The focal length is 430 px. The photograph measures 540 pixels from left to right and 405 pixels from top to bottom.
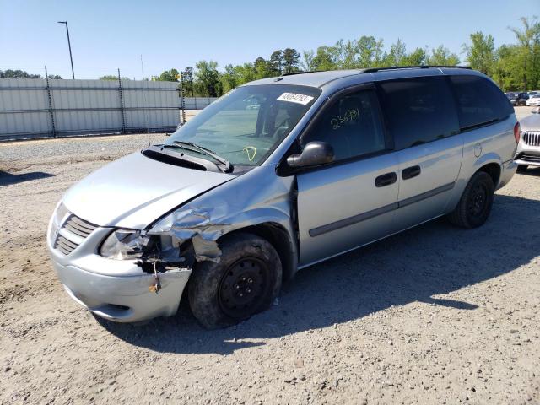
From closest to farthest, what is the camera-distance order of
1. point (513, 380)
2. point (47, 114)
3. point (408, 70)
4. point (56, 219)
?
point (513, 380), point (56, 219), point (408, 70), point (47, 114)

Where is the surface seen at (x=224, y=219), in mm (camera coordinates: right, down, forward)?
(-324, 122, 3020)

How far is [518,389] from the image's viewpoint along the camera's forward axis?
258 centimetres

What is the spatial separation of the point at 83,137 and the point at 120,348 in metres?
18.7

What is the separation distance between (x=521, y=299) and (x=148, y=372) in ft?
9.99

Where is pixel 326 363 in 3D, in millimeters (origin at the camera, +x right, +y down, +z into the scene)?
(372, 1066, 2840)

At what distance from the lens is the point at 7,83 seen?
714 inches

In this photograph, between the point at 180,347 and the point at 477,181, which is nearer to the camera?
the point at 180,347

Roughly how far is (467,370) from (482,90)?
145 inches

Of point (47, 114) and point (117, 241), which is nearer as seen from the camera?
point (117, 241)

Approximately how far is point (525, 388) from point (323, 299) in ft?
5.11

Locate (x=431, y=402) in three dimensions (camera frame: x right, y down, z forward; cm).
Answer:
(94, 116, 249)

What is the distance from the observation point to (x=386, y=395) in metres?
2.55

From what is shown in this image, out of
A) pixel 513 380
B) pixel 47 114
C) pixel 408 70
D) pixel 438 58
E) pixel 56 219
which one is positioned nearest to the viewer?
pixel 513 380

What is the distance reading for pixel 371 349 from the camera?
2.97 meters

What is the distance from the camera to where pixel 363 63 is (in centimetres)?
4288

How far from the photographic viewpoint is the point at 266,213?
322cm

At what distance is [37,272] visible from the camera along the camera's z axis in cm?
423

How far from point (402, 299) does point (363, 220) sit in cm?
76

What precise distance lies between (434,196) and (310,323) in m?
2.11

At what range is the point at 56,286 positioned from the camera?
3.96 meters

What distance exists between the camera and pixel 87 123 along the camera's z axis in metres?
20.5

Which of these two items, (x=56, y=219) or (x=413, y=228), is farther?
(x=413, y=228)
